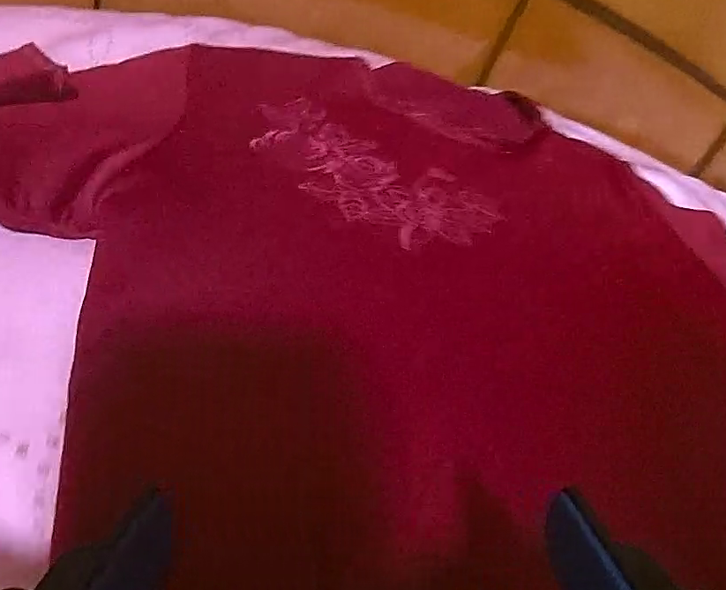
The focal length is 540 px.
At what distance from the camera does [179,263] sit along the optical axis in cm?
19.7

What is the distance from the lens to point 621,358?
0.245 metres

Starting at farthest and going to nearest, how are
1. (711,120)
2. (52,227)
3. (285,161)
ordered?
(711,120) > (285,161) > (52,227)

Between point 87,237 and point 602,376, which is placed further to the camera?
point 602,376

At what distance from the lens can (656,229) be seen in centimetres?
38.9

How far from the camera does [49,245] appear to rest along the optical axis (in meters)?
0.186

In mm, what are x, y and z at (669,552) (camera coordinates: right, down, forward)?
(121, 97, 170)

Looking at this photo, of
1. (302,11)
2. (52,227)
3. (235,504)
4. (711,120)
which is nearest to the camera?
(235,504)

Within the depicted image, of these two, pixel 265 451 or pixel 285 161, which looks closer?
pixel 265 451

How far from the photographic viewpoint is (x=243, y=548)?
0.425ft

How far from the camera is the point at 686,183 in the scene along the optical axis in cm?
58.1

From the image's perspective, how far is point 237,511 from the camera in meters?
0.137

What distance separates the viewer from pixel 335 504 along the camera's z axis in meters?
0.148

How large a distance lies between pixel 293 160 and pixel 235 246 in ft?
0.265

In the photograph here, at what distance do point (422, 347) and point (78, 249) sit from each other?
0.140 meters

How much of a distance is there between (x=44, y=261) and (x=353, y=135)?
0.195m

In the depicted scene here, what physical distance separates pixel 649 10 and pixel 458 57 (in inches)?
9.56

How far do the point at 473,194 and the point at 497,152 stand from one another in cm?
7.7

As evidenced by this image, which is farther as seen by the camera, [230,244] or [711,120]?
[711,120]

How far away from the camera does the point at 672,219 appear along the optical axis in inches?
16.63

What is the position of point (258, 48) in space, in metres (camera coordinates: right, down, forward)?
(-0.074, -0.178, 0.356)

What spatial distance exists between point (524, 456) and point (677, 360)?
0.470ft

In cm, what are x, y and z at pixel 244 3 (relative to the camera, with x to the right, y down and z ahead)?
(-11.2, -28.8, 46.6)
